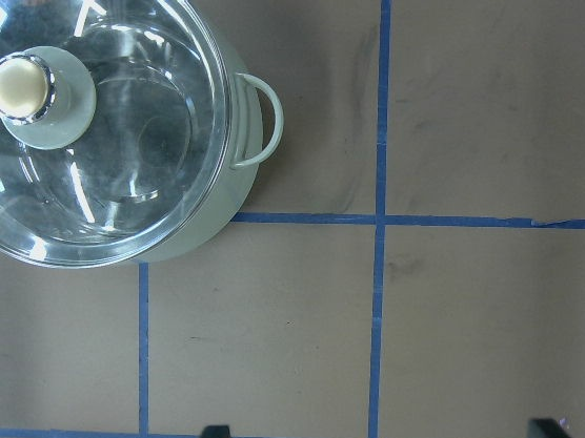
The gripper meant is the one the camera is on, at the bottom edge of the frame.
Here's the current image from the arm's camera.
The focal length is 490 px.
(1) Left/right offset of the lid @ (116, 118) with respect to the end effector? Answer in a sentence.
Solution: Measured left/right from the fingertips, the lid @ (116, 118) sits 184 mm left.
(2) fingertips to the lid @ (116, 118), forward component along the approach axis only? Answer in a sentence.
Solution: Along where the gripper points, the separation between its tips and the lid @ (116, 118) is 228 mm.
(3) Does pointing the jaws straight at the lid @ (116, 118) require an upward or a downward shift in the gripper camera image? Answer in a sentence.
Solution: Pointing the TCP at the lid @ (116, 118) means moving it in the image up.
